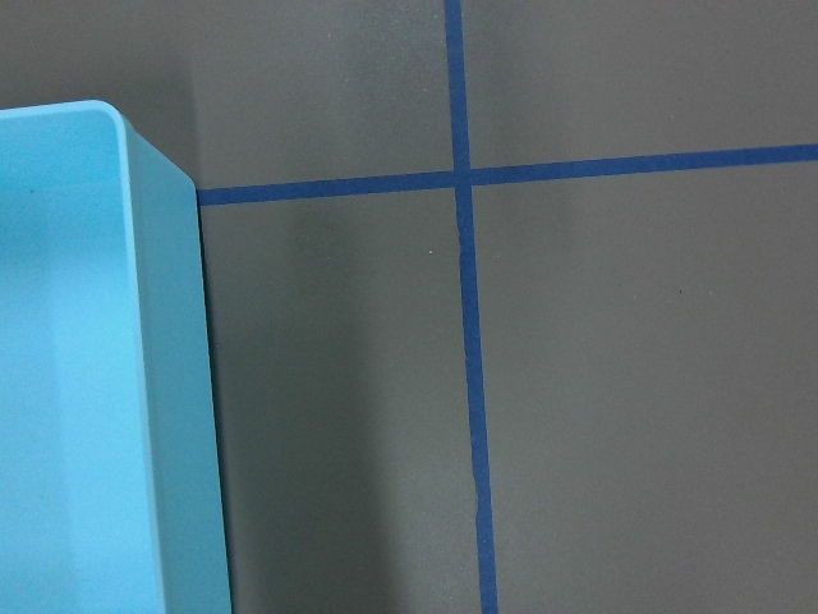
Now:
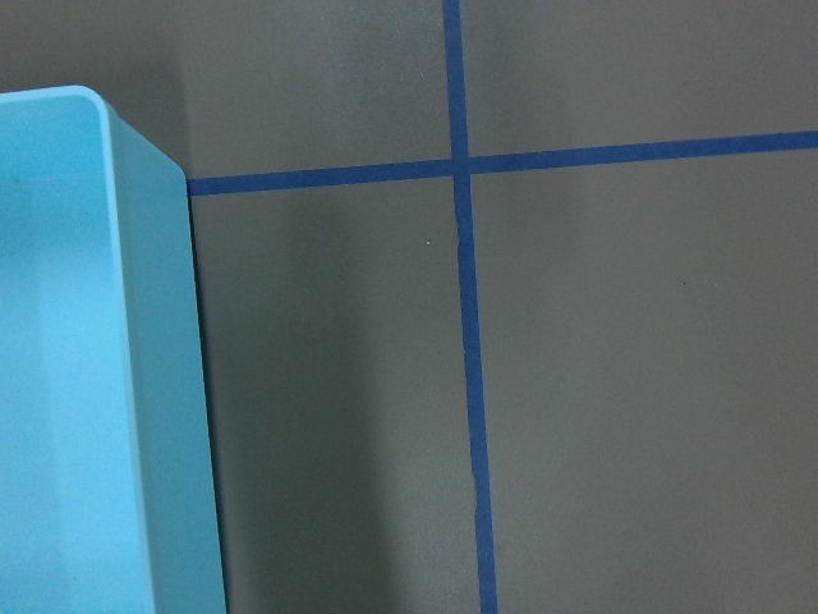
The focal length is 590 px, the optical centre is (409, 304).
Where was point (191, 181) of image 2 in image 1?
[200, 191]
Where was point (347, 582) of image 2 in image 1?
[350, 584]
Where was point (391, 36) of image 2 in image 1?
[396, 52]
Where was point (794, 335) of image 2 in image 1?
[787, 343]
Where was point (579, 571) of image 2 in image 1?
[578, 573]
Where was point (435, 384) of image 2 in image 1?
[437, 389]
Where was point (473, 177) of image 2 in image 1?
[474, 188]
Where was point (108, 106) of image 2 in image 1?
[124, 120]
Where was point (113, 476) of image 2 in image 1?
[122, 479]
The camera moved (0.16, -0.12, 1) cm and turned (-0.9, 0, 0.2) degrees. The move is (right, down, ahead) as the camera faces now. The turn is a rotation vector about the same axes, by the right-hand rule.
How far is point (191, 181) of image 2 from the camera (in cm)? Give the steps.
In image 1: (200, 191)
Lens distortion: small
Corrected for the turn = (200, 191) rotated by (0.9, 0, -0.2) degrees = (199, 182)
Shift in x = 199 - 191 = 8 px, too small to triangulate
Depth by eye ~ 36.2 cm
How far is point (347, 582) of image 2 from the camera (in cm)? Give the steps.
In image 1: (350, 584)
Lens distortion: small
Corrected for the turn = (350, 584) rotated by (0.9, 0, -0.2) degrees = (351, 573)
Shift in y = 573 - 582 = -9 px, too small to triangulate
Depth by eye ~ 36.2 cm
